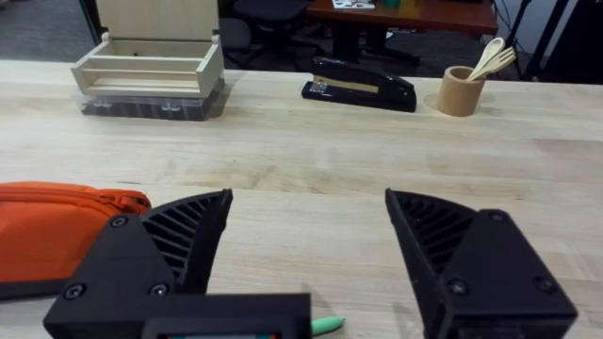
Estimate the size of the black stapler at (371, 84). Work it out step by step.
True size ≈ 15.8 cm
Edges: (314, 77), (414, 91)
Size in pixels = √((414 - 314)² + (91 - 77)²) = 101 px
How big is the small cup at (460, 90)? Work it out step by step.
True size ≈ 7.8 cm
Edges: (453, 115), (467, 67)
Size in pixels = √((467 - 453)² + (115 - 67)²) = 50 px
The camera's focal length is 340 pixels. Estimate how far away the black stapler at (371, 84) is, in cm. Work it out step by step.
Distance = focal length · true size / size in pixels = 340 · 15.8 / 101 = 53.2 cm
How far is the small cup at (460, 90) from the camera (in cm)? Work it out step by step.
Distance = focal length · true size / size in pixels = 340 · 7.8 / 50 = 53.0 cm
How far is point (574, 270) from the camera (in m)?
0.329
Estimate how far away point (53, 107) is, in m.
0.545
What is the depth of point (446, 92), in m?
0.524
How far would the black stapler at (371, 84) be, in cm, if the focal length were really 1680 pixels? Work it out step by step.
Distance = focal length · true size / size in pixels = 1680 · 15.8 / 101 = 262.8 cm
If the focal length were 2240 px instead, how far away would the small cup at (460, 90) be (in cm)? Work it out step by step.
Distance = focal length · true size / size in pixels = 2240 · 7.8 / 50 = 349.4 cm
